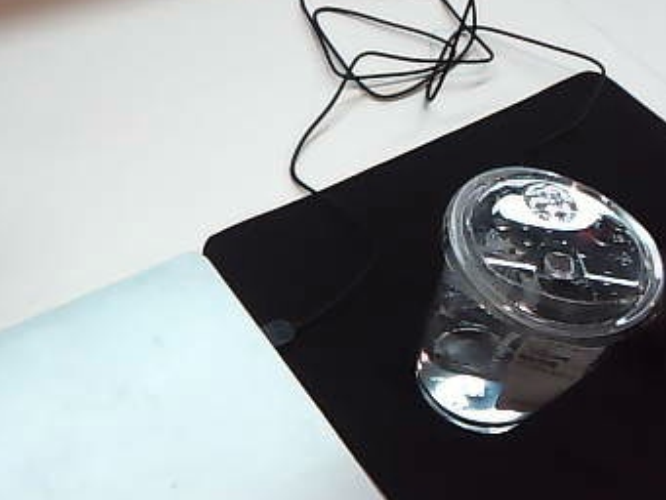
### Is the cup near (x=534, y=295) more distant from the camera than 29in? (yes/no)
No.

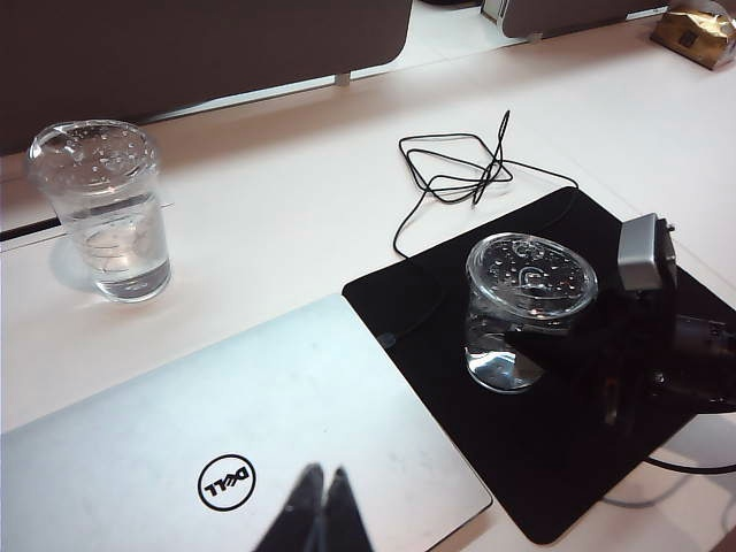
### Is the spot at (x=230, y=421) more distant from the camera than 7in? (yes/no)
Yes.

